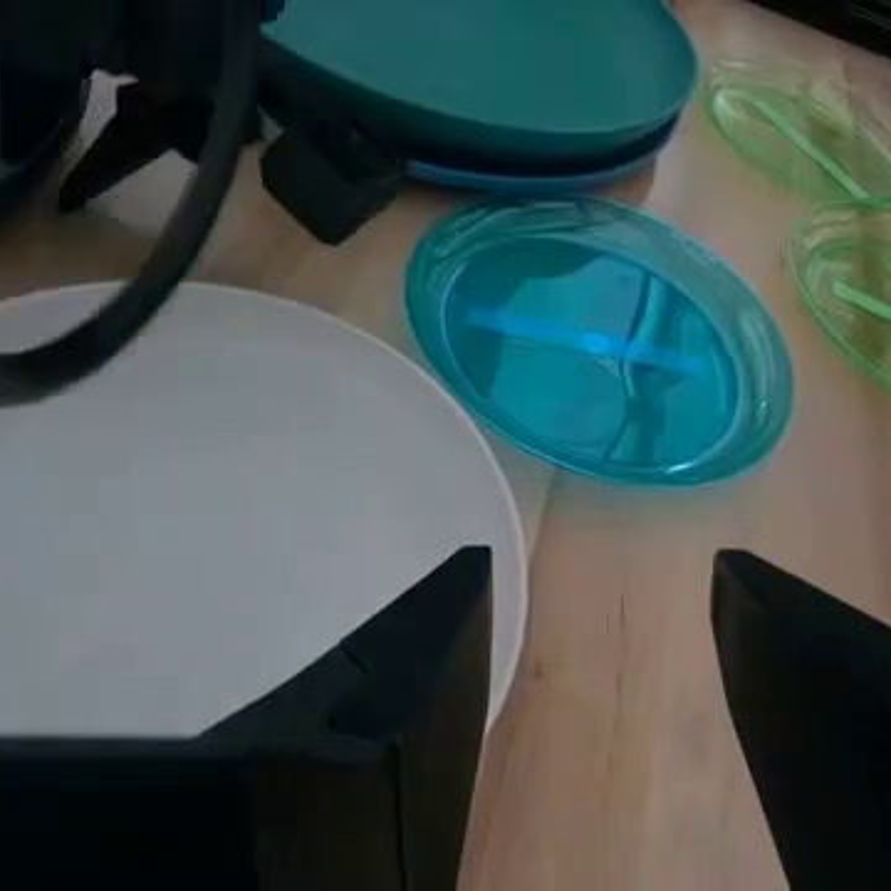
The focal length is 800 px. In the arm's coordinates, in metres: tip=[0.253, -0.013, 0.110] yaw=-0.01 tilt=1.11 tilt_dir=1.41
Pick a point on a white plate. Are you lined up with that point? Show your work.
White plate: pixel (75, 565)
Going straight down, the gripper lands at: (442, 844)
Gap right in the image ≈ -0.101 m
Gap up in the image ≈ 0.056 m
Image right, in the arm's axes = (cos(yaw), sin(yaw)) = (cos(-0.01), sin(-0.01)) = (1.000, -0.010)
Image up, in the arm's axes = (-sin(yaw), cos(yaw)) = (0.010, 1.000)
Move = gap right · image right + gap up · image up = -0.101 · (1.000, -0.010) + 0.056 · (0.010, 1.000) = (-0.100, 0.057) m
Goal = tip + move = (0.253, -0.013) + (-0.100, 0.057) = (0.153, 0.044) m
Distance to move = √((-0.100)² + 0.057²) = 0.115 m
Lined up (within 0.02 m)? 0.115 ≥ 0.02, so no
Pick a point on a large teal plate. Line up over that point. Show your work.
Large teal plate: pixel (516, 82)
Going straight down, the gripper lands at: (442, 844)
Gap right in the image ≈ 0.002 m
Gap up in the image ≈ 0.366 m
Image right, in the arm's axes = (cos(yaw), sin(yaw)) = (cos(-0.01), sin(-0.01)) = (1.000, -0.010)
Image up, in the arm's axes = (-sin(yaw), cos(yaw)) = (0.010, 1.000)
Move = gap right · image right + gap up · image up = 0.002 · (1.000, -0.010) + 0.366 · (0.010, 1.000) = (0.006, 0.366) m
Goal = tip + move = (0.253, -0.013) + (0.006, 0.366) = (0.259, 0.353) m
Distance to move = √(0.006² + 0.366²) = 0.366 m
Lined up before moving (within 0.02 m)? 0.366 ≥ 0.02, so no
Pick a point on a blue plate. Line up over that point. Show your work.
Blue plate: pixel (597, 335)
Going straight down, the gripper lands at: (442, 844)
Gap right in the image ≈ 0.046 m
Gap up in the image ≈ 0.193 m
Image right, in the arm's axes = (cos(yaw), sin(yaw)) = (cos(-0.01), sin(-0.01)) = (1.000, -0.010)
Image up, in the arm's axes = (-sin(yaw), cos(yaw)) = (0.010, 1.000)
Move = gap right · image right + gap up · image up = 0.046 · (1.000, -0.010) + 0.193 · (0.010, 1.000) = (0.048, 0.193) m
Goal = tip + move = (0.253, -0.013) + (0.048, 0.193) = (0.301, 0.180) m
Distance to move = √(0.048² + 0.193²) = 0.199 m
Lined up before moving (within 0.02 m)? 0.199 ≥ 0.02, so no
